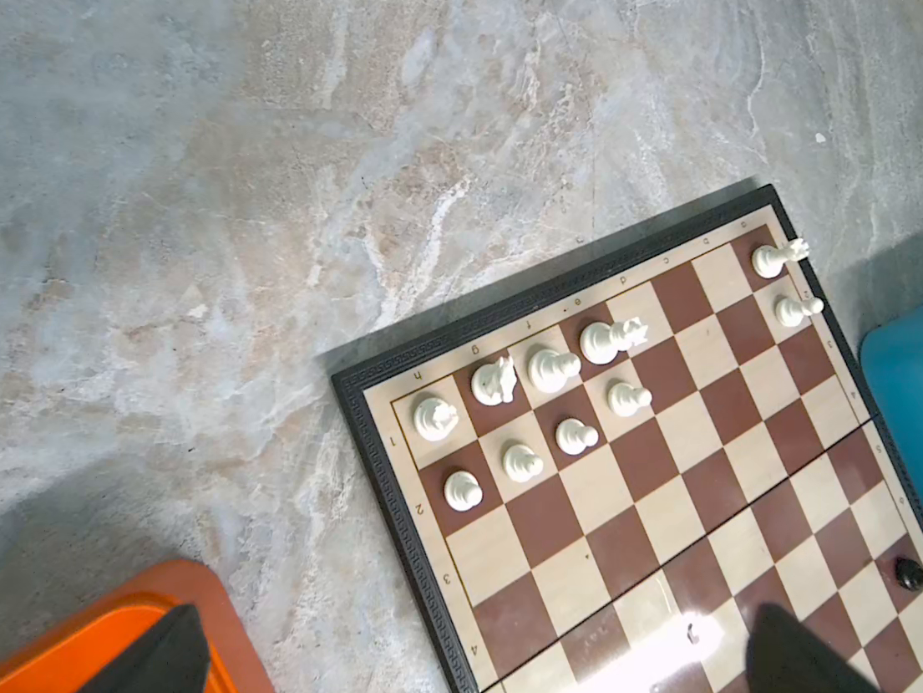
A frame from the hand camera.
Which side of the frame, right or left, is free of the white pawn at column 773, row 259? Left.
Which side should I shove the white pawn from, right or left, so it slides out of the frame across the more distant side edge? Right.
